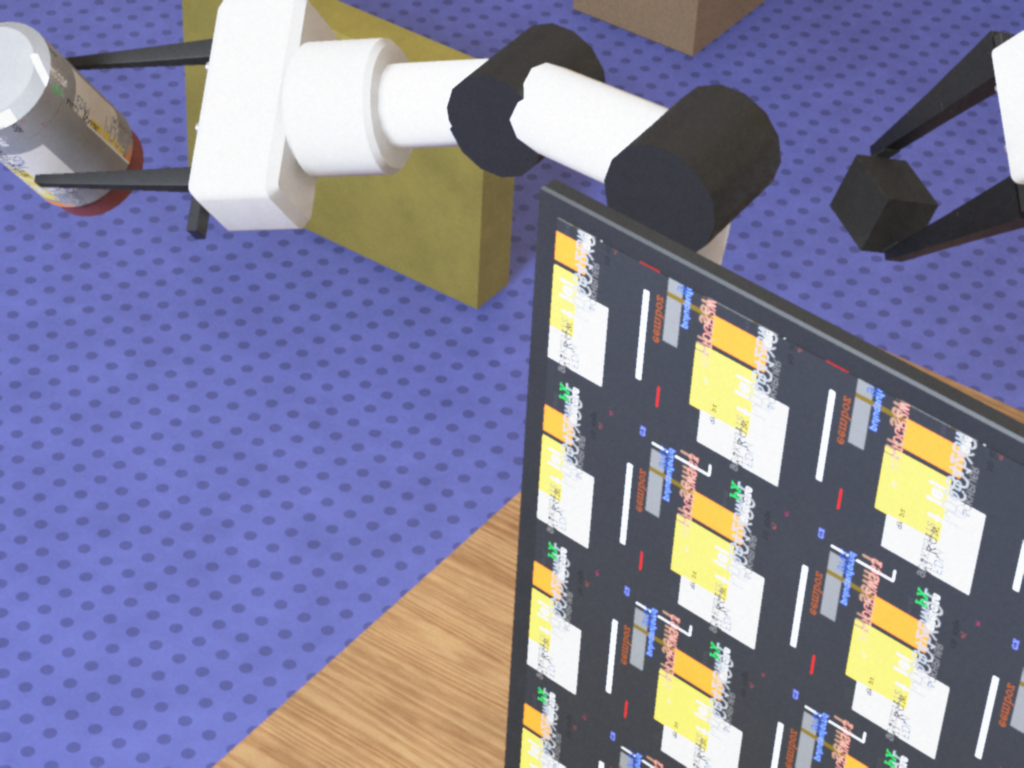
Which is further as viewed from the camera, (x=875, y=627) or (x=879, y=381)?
(x=875, y=627)

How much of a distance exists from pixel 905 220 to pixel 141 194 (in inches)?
64.01

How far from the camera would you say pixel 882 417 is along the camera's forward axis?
0.85 meters

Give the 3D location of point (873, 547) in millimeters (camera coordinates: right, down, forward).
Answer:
(121, 55, 883)

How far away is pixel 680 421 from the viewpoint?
920mm

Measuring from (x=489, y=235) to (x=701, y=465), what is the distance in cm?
187.0

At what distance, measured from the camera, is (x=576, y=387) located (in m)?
0.95

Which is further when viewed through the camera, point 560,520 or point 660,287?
point 560,520

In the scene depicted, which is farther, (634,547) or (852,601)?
(634,547)

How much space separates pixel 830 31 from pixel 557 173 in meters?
0.49

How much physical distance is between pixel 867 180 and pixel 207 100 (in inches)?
15.45

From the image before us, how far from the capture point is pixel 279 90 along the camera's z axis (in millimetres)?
1300

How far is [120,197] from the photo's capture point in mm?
1406

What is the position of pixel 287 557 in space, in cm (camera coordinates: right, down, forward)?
(-21.5, 16.6, 251.4)

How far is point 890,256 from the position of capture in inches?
58.30

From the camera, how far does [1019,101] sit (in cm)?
137.1

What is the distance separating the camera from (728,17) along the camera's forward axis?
328.8cm
